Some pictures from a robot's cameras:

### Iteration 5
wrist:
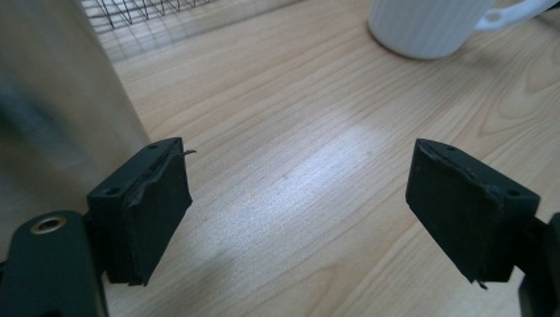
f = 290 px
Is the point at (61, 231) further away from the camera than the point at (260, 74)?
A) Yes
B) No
B)
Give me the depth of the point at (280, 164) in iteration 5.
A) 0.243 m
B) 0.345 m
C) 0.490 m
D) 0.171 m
D)
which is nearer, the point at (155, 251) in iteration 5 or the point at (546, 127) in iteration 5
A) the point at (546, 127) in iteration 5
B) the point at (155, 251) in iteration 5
B)

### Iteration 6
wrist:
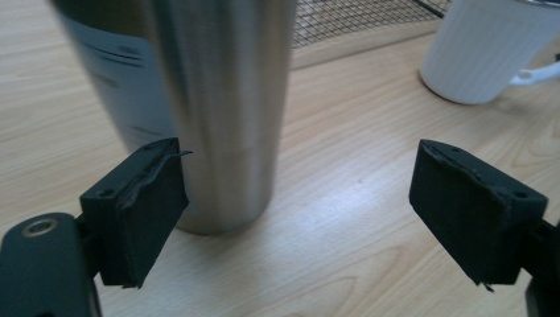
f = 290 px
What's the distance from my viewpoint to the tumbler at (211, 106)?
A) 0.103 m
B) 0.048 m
A)

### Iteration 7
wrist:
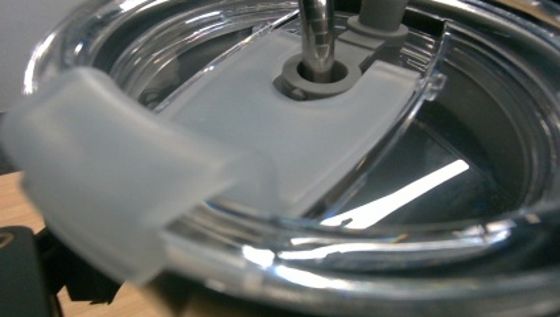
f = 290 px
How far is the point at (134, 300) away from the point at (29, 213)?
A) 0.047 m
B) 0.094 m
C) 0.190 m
C)

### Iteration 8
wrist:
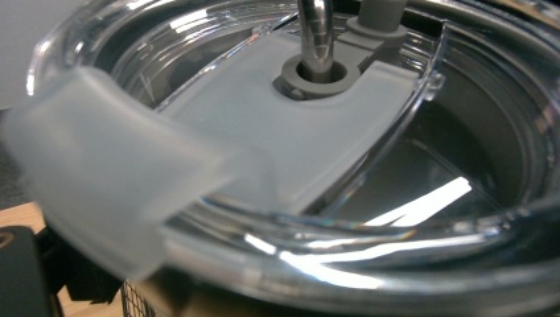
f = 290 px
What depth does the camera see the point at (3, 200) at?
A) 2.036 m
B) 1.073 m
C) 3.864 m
B)
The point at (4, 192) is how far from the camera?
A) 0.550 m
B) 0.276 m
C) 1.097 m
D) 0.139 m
C)
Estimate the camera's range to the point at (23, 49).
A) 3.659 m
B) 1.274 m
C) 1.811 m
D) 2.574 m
B)

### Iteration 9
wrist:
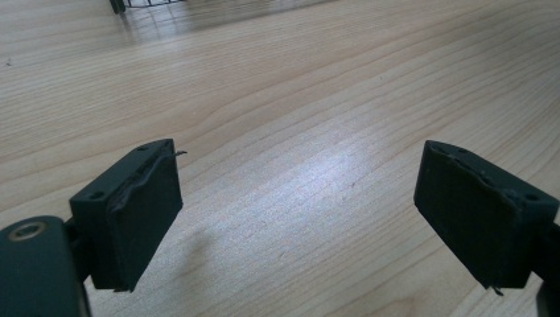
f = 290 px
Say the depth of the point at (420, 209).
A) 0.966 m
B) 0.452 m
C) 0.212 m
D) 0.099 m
D)
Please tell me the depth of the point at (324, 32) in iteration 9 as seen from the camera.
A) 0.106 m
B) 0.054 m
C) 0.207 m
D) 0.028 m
C)
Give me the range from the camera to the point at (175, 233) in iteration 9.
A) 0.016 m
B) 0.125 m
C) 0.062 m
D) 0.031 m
B)
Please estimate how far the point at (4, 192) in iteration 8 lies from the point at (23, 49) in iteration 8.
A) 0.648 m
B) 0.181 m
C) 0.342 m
A)
